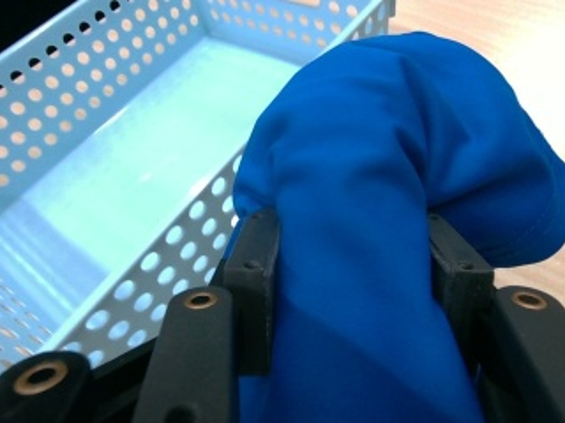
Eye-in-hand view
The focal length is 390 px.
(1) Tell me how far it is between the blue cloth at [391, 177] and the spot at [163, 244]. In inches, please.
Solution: 4.6
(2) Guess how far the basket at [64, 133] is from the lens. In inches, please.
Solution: 12.3
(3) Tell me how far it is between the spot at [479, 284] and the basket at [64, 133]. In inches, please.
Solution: 13.0
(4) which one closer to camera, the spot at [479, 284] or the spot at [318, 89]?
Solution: spot at [479, 284]
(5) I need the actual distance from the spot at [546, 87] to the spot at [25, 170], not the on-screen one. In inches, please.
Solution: 15.3
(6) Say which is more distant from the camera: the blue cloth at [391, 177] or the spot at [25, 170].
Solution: spot at [25, 170]
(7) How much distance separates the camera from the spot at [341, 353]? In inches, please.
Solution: 2.6
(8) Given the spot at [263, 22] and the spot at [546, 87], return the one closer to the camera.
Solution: spot at [546, 87]
